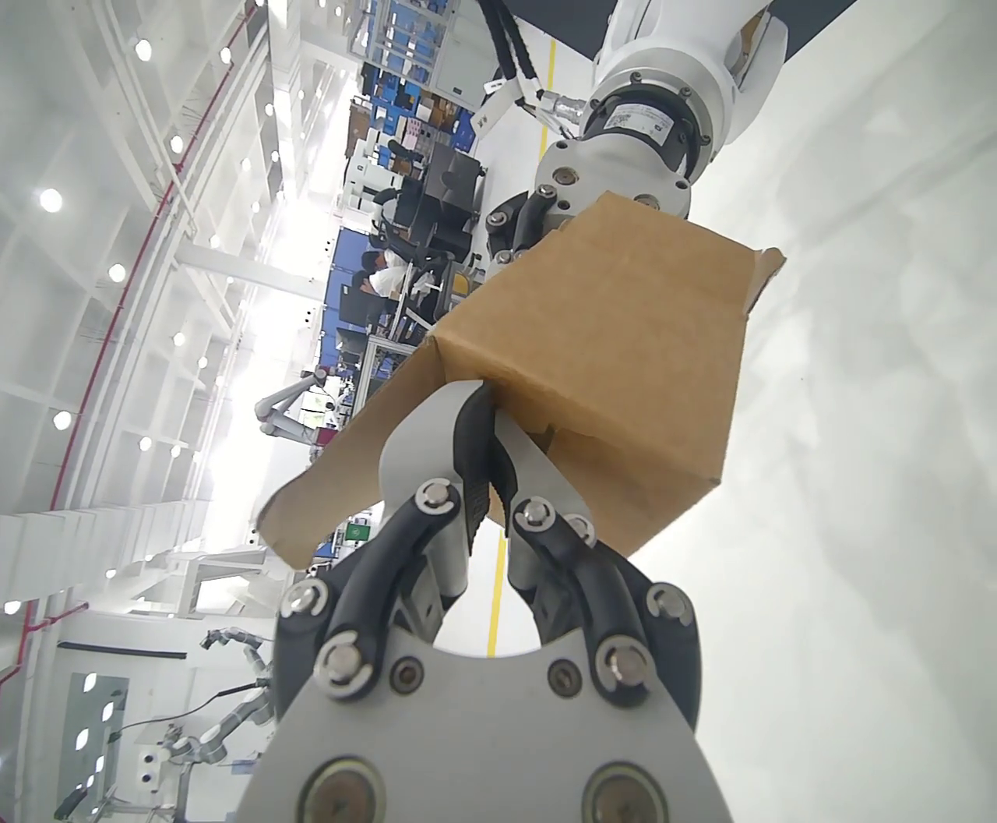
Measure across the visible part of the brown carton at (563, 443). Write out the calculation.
True size: about 10.2 cm
Edge pixels: (450, 313), (647, 540)
Apparent size = sqrt((647 - 450)^2 + (540 - 313)^2) = 301 px
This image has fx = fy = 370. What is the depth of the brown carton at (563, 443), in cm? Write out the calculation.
Distance from the camera = focal length * true size / apparent size = 370 * 10.2 / 301 = 12.5 cm
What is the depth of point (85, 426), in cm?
505.9
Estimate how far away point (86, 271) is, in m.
4.977
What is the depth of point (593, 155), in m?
0.177
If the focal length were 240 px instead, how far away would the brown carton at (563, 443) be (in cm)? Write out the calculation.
Distance from the camera = focal length * true size / apparent size = 240 * 10.2 / 301 = 8.1 cm
